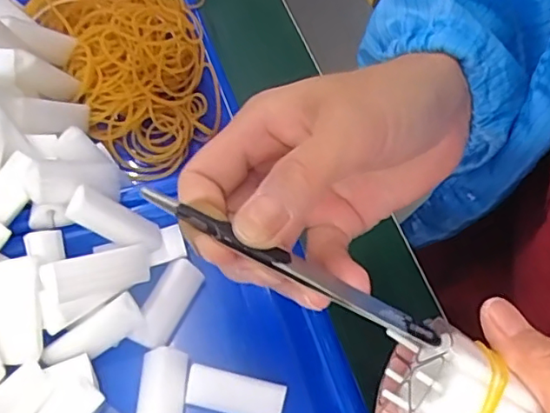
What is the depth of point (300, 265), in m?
0.200
